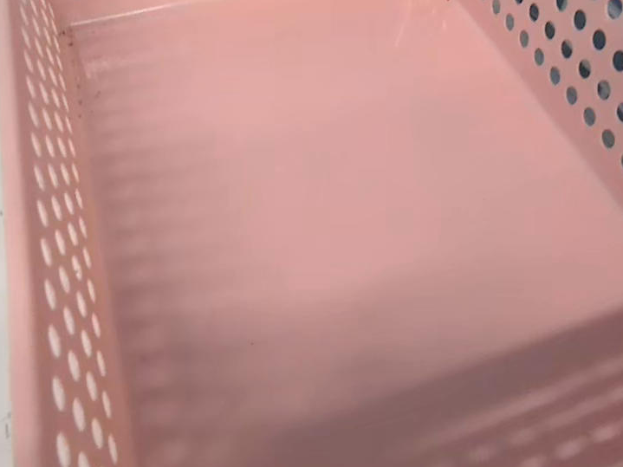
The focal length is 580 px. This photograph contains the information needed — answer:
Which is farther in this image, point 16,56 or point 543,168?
point 543,168

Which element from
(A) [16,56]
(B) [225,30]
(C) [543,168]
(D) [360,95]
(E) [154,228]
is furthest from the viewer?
(B) [225,30]

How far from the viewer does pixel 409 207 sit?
276mm

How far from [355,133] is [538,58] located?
0.349 feet

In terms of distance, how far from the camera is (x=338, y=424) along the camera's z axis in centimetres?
21.6

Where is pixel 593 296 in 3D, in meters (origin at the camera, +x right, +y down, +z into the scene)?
(0.122, 0.026, 0.253)

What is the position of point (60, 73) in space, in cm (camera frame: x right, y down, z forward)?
(-12.2, -7.3, 28.5)

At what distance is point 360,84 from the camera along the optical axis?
1.066ft

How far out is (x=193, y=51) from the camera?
0.336 metres

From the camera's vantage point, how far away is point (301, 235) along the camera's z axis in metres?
0.265

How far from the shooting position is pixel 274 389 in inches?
8.81

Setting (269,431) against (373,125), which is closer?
(269,431)

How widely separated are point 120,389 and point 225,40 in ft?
0.663

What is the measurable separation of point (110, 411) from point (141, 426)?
18mm

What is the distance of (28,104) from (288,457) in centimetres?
14.9

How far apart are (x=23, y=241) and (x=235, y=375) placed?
3.72 inches

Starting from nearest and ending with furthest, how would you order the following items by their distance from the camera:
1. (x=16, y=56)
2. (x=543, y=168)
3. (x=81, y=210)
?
(x=16, y=56)
(x=81, y=210)
(x=543, y=168)

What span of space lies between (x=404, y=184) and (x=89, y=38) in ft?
0.669

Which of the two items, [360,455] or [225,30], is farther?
[225,30]

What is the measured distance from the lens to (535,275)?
0.258 meters

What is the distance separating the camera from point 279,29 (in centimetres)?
35.0

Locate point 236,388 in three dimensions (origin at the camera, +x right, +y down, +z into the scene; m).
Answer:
(-0.028, 0.055, 0.224)

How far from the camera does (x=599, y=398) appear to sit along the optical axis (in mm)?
227
